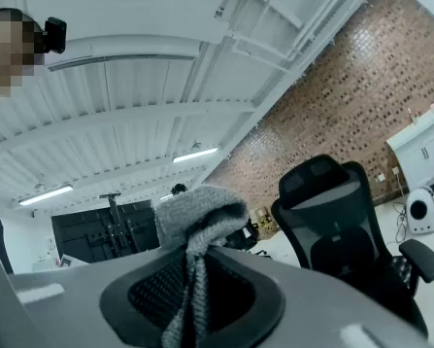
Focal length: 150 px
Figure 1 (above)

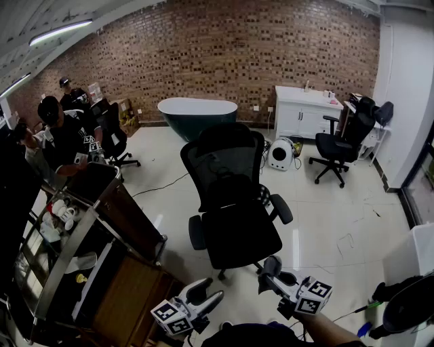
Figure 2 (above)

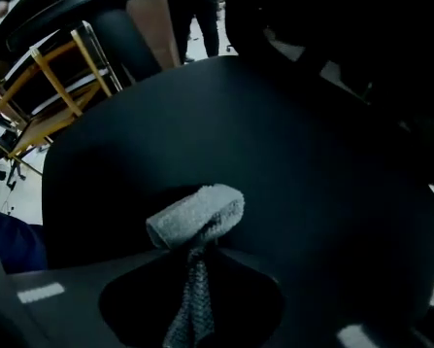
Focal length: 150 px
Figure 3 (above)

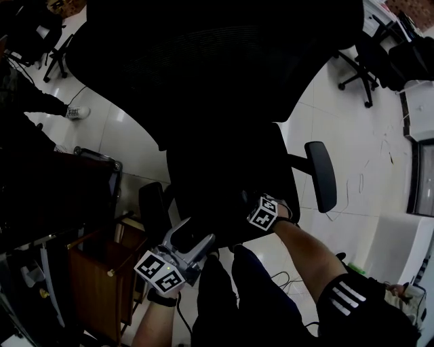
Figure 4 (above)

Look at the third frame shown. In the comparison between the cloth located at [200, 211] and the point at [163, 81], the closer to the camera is the cloth located at [200, 211].
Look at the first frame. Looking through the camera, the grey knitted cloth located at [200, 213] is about 0.10 m away.
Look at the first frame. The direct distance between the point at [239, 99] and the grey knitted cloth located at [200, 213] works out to 3.11 m.
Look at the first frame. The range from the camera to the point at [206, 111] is 2.35 m.
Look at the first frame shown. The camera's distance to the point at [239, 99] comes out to 2.77 m.
